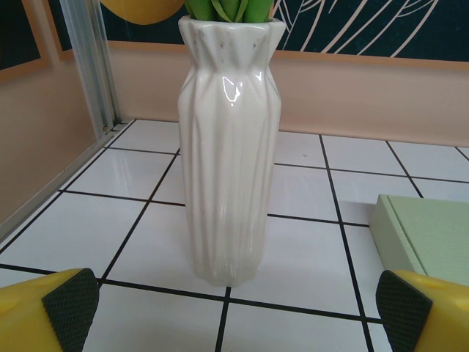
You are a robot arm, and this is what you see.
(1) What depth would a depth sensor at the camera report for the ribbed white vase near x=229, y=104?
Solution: About 5.6 inches.
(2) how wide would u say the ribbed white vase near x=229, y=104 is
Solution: roughly 2.1 inches
